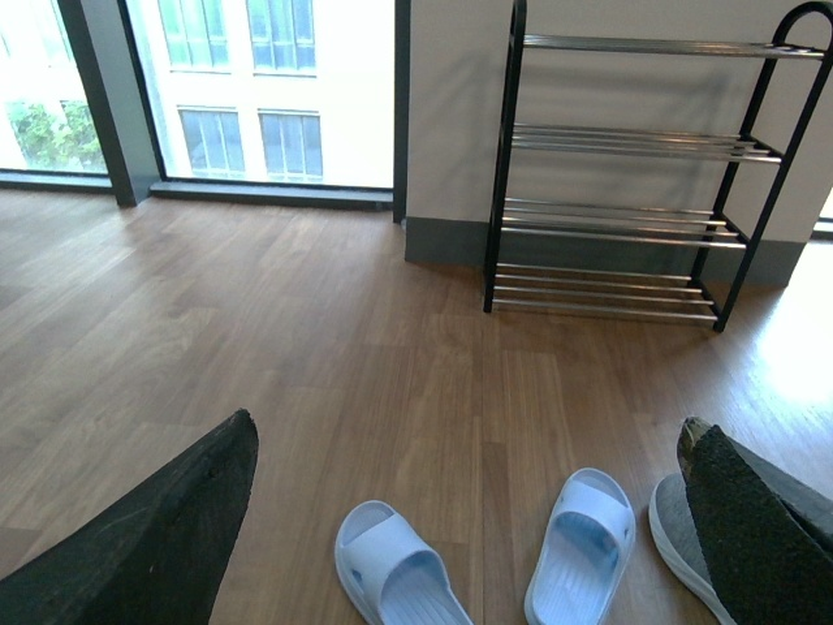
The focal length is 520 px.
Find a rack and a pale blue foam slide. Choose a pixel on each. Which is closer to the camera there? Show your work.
Rack: pixel (548, 289), depth ≈ 119.5 cm
Pale blue foam slide: pixel (395, 578), depth ≈ 57.2 cm
Compare the depths: 57.2 < 119.5
Closer: pale blue foam slide
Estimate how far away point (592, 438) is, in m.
0.80
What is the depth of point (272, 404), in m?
0.86
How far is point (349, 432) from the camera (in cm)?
80.5
